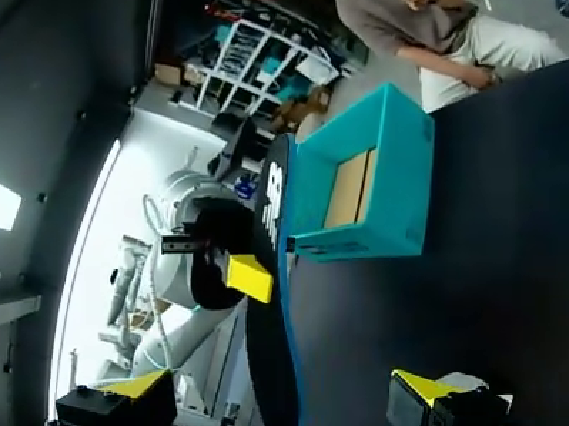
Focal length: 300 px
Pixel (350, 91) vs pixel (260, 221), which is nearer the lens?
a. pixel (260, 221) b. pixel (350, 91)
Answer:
a
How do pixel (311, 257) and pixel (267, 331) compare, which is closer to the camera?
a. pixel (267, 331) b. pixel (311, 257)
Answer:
a
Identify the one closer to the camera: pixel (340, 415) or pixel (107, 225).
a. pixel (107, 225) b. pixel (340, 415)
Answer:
b
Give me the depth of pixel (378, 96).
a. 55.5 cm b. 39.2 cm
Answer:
a
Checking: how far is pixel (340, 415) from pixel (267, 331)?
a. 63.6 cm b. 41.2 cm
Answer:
b
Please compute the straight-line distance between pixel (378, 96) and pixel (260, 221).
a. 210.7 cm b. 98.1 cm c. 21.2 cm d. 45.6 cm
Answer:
d
